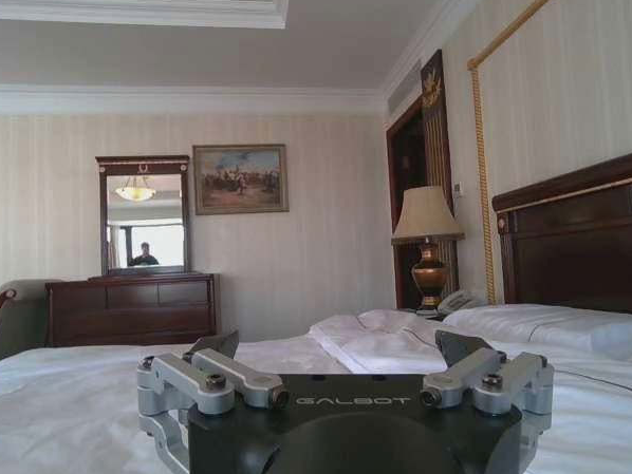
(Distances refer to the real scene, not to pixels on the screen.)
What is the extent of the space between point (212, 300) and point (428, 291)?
1.546 meters

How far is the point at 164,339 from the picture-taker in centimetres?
294.7

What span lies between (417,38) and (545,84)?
142.5 centimetres

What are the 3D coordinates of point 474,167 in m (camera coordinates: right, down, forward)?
(0.889, -0.393, 2.327)

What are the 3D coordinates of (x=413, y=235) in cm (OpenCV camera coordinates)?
(55.2, -0.6, 234.0)

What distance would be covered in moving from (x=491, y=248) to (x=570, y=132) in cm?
71.7

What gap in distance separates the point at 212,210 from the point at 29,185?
4.824 ft

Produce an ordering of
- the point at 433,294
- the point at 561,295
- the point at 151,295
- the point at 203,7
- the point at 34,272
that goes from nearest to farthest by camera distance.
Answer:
the point at 561,295, the point at 433,294, the point at 203,7, the point at 151,295, the point at 34,272

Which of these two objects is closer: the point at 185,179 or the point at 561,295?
the point at 561,295

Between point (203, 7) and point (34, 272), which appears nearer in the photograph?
point (203, 7)

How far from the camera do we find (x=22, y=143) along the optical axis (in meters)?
3.358

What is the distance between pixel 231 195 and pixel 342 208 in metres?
0.975

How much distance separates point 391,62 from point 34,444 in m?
3.340

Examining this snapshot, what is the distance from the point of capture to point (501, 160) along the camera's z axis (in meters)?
2.065

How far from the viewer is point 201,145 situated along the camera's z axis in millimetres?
3557

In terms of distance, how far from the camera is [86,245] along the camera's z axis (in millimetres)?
3367

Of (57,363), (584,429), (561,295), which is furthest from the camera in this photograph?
(561,295)

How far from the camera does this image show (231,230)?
355.0 cm

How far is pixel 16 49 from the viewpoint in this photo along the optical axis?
9.234 feet

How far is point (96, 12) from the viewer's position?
2.550m

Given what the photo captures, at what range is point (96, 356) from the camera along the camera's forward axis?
1311 millimetres

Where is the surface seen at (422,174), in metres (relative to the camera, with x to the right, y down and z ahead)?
(0.892, -0.524, 3.482)
